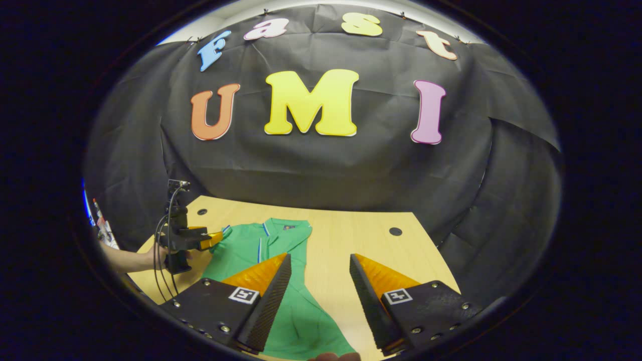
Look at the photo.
Query: The spot at pixel (203, 162) is how far from the camera?
(1) 626 mm
(2) 203 mm
(3) 356 mm
(4) 1099 mm
Result: 1
Query: How far away from the viewer does the spot at pixel (212, 176) sit?
(1) 318 mm
(2) 660 mm
Result: 2
Query: depth of the spot at pixel (321, 154)
(1) 585 mm
(2) 130 mm
(3) 1241 mm
(4) 276 mm
Result: 1
Query: Tell me the distance from the camera to the spot at pixel (327, 283).
(1) 339 mm
(2) 175 mm
Result: 1
Query: The spot at pixel (297, 256) closer than 700 mm to the lens?
(1) No
(2) Yes
Result: 2
Query: i need the depth for the spot at pixel (251, 120)
(1) 551 mm
(2) 264 mm
(3) 127 mm
(4) 1149 mm
Result: 1
Query: In this picture, how far from the camera is the spot at pixel (371, 233)?
(1) 537 mm
(2) 358 mm
Result: 1
